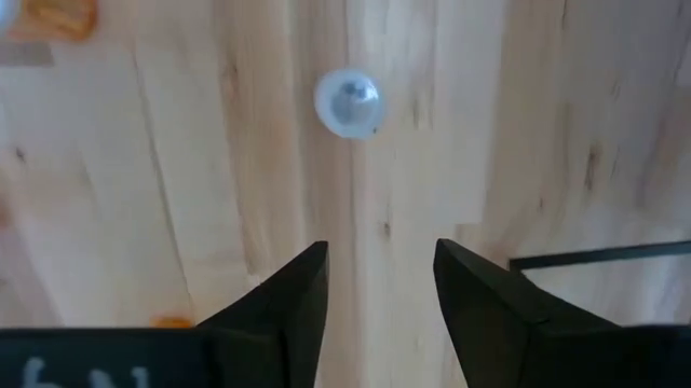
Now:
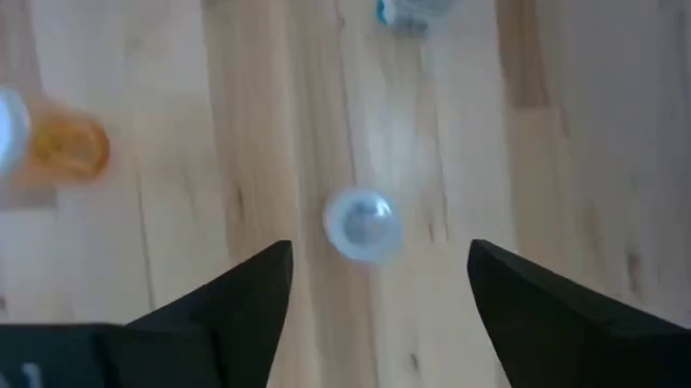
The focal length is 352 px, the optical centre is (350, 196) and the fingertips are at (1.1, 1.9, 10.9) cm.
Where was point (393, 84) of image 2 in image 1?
out of view
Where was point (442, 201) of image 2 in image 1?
[430, 88]
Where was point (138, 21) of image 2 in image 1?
out of view
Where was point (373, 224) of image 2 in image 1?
[361, 105]
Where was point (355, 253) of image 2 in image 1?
[342, 131]
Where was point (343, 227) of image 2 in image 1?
[333, 106]
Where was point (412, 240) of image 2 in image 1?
[397, 124]
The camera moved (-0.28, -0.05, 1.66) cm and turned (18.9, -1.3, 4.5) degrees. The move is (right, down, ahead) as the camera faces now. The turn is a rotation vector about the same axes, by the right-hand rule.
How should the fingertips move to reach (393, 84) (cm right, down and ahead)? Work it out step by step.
In image 1: out of view, so can't triangulate
Estimated depth ~ 21.0 cm
Right of the camera = (x - centre x) * depth / focal length = (393 - 350) * 21.0 / 352 = 2.6 cm
Down from the camera = (y - centre y) * depth / focal length = (84 - 196) * 21.0 / 352 = -6.7 cm
Offset = (right, down, depth) - fingertips = (2.6, -6.7, 21.0) - (1.1, 1.9, 10.9) = (1.5, -8.6, 10.1) cm
Would closing now pinch that exact spot? no
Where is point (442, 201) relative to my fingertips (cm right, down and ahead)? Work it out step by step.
In image 1: (430, 88)
Lens distortion: small
Corrected for the turn = (430, 88) rotated by (-18.9, 1.3, -4.5) degrees = (431, 201)
Disparity in x = 431 - 442 = -11 px
Pixels from centre = 431 - 350 = 81 px
Depth = (focal length * move right - pixels from centre * move ahead) / disparity = (352 * (-0.28) - 81 * 1.66) / (-11) = (-98.56 - 134.46) / (-11) = -233.02 / (-11) = 21.2 cm
Right of the camera = (x - centre x) * depth / focal length = (442 - 350) * 21.2 / 352 = 5.5 cm
Down from the camera = (y - centre y) * depth / focal length = (201 - 196) * 21.2 / 352 = 0.3 cm
Offset = (right, down, depth) - fingertips = (5.5, 0.3, 21.2) - (1.1, 1.9, 10.9) = (4.4, -1.6, 10.3) cm
Would closing now pinch that exact spot? no
